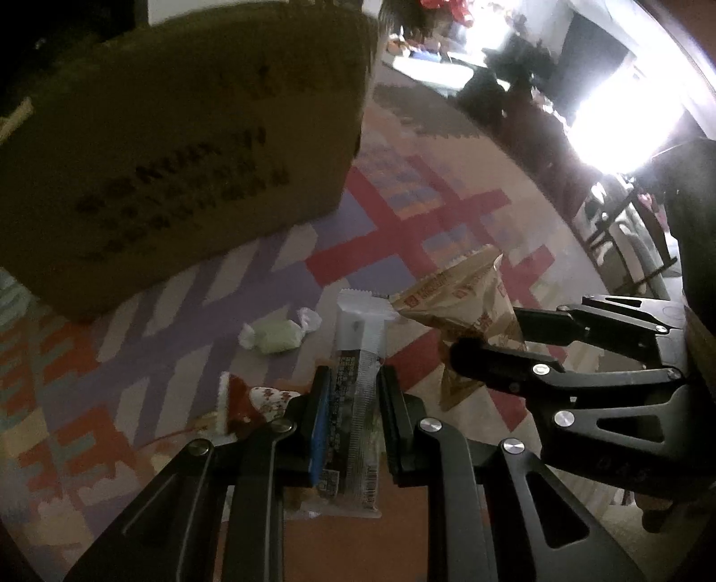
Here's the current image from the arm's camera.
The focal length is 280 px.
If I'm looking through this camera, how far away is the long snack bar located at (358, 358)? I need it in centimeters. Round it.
11 cm

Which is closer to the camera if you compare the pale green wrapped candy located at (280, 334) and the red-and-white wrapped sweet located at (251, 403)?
The red-and-white wrapped sweet

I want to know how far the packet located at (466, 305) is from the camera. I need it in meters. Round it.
0.12 m

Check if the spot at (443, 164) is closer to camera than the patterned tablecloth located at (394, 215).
No

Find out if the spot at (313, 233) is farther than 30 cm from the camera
No

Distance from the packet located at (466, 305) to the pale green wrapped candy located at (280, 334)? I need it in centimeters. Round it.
10 cm

